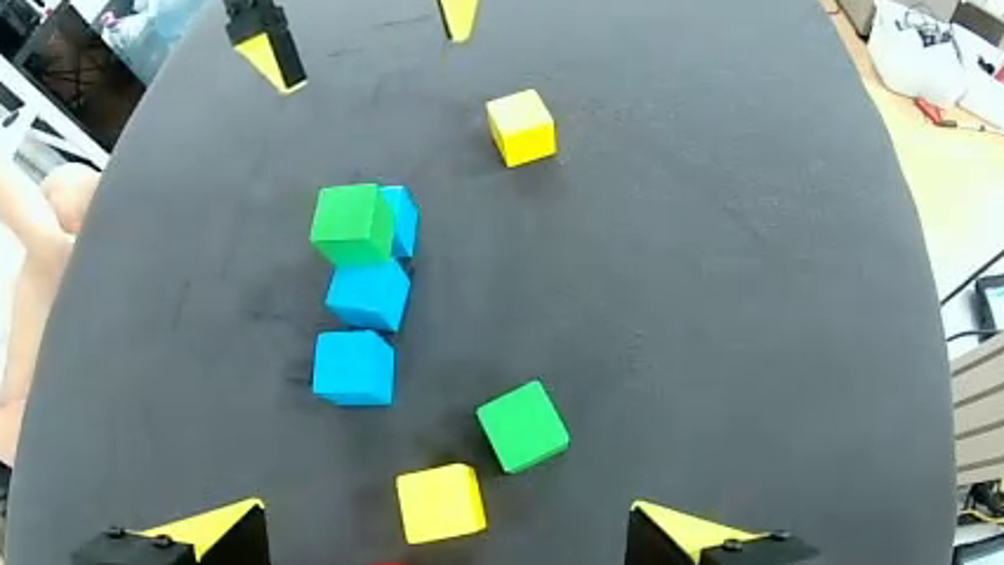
20 mm of clearance, enough for the green cube at x=524, y=424?
no
Could you work out the distance between the yellow cube at x=439, y=500 and the blue cube at x=357, y=359?
76 mm
